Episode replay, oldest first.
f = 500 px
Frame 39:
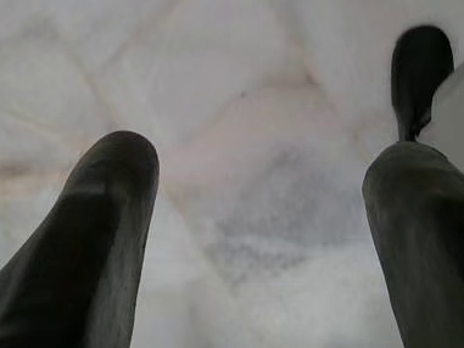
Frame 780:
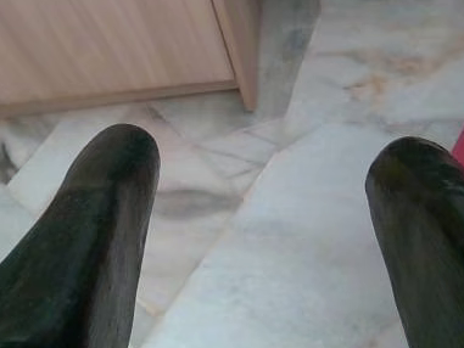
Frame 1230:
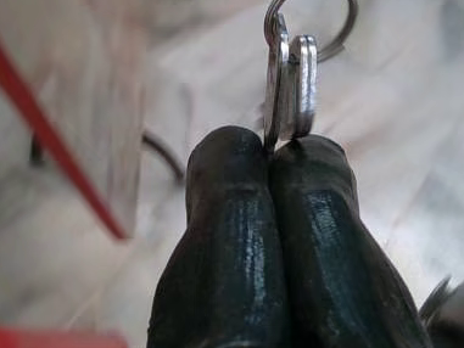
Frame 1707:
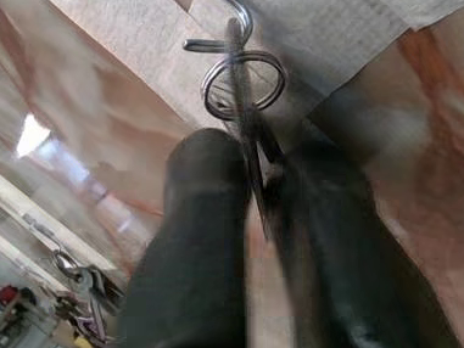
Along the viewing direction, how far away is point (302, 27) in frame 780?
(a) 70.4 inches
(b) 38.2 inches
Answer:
(b) 38.2 inches
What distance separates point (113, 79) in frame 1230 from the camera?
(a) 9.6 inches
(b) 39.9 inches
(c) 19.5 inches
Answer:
(c) 19.5 inches
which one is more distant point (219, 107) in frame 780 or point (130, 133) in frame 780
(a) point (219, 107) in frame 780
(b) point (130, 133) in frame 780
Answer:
(a) point (219, 107) in frame 780
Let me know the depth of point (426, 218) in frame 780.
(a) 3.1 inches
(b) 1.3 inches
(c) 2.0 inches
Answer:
(a) 3.1 inches
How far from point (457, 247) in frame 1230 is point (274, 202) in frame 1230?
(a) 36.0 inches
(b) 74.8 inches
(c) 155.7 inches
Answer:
(a) 36.0 inches
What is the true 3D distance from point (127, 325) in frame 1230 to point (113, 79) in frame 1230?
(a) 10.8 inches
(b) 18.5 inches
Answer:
(b) 18.5 inches
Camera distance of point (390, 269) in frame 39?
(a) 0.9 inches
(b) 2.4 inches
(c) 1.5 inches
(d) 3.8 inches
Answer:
(d) 3.8 inches
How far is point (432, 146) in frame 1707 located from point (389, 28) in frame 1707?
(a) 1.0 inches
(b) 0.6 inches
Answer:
(a) 1.0 inches
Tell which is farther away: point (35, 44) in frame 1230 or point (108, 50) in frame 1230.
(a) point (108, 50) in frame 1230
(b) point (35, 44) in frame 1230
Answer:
(a) point (108, 50) in frame 1230
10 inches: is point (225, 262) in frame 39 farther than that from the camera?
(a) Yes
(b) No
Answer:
(a) Yes
